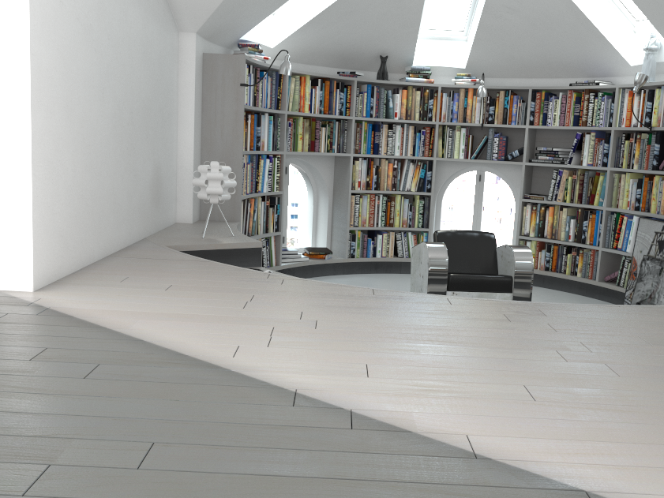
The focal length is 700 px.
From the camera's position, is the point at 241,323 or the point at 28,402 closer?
the point at 28,402

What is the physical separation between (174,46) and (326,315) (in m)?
3.21

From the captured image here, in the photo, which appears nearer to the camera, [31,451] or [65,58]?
[31,451]

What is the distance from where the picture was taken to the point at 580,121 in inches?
272

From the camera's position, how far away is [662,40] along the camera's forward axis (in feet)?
20.7

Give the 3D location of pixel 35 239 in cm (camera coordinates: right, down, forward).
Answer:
(-127, -4, 301)

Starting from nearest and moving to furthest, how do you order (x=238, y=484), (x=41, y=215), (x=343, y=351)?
(x=238, y=484)
(x=343, y=351)
(x=41, y=215)

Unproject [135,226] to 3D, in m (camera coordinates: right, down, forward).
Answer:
(-1.25, -0.14, 4.47)

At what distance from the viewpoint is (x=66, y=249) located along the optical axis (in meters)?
3.36

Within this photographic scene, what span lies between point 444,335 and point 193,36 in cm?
368

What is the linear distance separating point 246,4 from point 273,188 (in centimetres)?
179

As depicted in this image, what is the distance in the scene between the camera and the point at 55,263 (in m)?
3.24

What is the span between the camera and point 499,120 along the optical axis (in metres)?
7.34

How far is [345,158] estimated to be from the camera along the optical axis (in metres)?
7.37

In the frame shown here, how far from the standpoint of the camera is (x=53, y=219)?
10.5 feet

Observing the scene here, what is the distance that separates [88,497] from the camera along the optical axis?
1352 millimetres

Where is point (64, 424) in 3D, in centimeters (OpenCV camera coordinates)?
(-64, 42, 168)

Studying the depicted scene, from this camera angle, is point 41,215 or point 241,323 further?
point 41,215

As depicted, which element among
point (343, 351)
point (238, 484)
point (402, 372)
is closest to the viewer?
point (238, 484)

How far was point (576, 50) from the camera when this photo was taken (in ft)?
22.4

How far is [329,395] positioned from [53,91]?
202 cm

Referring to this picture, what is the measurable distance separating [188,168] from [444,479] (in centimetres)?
441

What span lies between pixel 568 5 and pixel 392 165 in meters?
2.31
